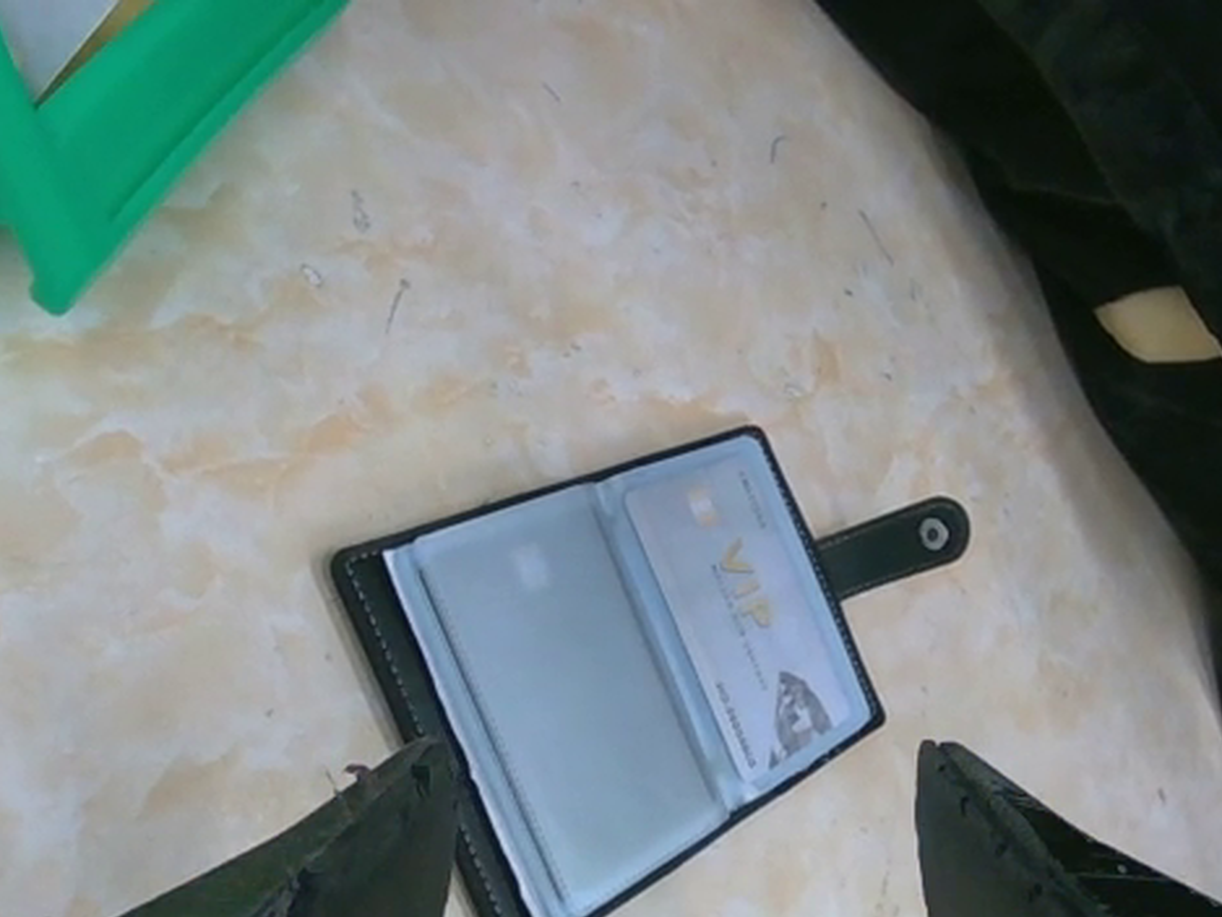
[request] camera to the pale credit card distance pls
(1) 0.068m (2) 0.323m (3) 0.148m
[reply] 2
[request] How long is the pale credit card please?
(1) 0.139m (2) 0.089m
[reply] 2
